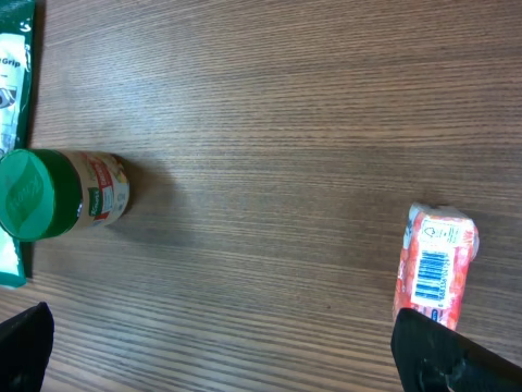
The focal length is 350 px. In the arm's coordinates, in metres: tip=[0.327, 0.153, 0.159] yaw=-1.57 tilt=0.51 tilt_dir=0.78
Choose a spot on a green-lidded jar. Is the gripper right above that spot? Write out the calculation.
Green-lidded jar: pixel (60, 190)
Where the gripper would land: (310, 228)
Error right in the picture ≈ -0.155 m
Error up in the picture ≈ 0.027 m
Picture right, in the arm's axes = (cos(yaw), sin(yaw)) = (cos(-1.57), sin(-1.57)) = (0.001, -1.000)
Picture up, in the arm's axes = (-sin(yaw), cos(yaw)) = (1.000, 0.001)
Move = error right × picture right + error up × picture up = -0.155 × (0.001, -1.000) + 0.027 × (1.000, 0.001) = (0.027, 0.155) m
Target = tip + move = (0.327, 0.153) + (0.027, 0.155) = (0.354, 0.308) m
Distance to move = √(0.027² + 0.155²) = 0.157 m
Lined up (within 0.02 m)? 0.157 ≥ 0.02, so no
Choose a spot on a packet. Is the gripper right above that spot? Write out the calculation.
Packet: pixel (439, 241)
Where the gripper would land: (310, 228)
Error right in the picture ≈ 0.071 m
Error up in the picture ≈ 0.007 m (measured parallel to the ground, though from here the point appears below the landing spot)
Picture right, in the arm's axes = (cos(yaw), sin(yaw)) = (cos(-1.57), sin(-1.57)) = (0.001, -1.000)
Picture up, in the arm's axes = (-sin(yaw), cos(yaw)) = (1.000, 0.001)
Move = error right × picture right + error up × picture up = 0.071 × (0.001, -1.000) + 0.007 × (1.000, 0.001) = (0.007, -0.071) m
Target = tip + move = (0.327, 0.153) + (0.007, -0.071) = (0.334, 0.082) m
Distance to move = √(0.007² + (-0.071)²) = 0.071 m
Lined up (within 0.02 m)? 0.071 ≥ 0.02, so no
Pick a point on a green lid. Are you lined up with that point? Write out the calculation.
Green lid: pixel (36, 186)
Where the gripper would land: (310, 228)
Error right in the picture ≈ -0.172 m
Error up in the picture ≈ 0.029 m
Picture right, in the arm's axes = (cos(yaw), sin(yaw)) = (cos(-1.57), sin(-1.57)) = (0.001, -1.000)
Picture up, in the arm's axes = (-sin(yaw), cos(yaw)) = (1.000, 0.001)
Move = error right × picture right + error up × picture up = -0.172 × (0.001, -1.000) + 0.029 × (1.000, 0.001) = (0.029, 0.172) m
Target = tip + move = (0.327, 0.153) + (0.029, 0.172) = (0.356, 0.325) m
Distance to move = √(0.029² + 0.172²) = 0.174 m
Lined up (within 0.02 m)? 0.174 ≥ 0.02, so no
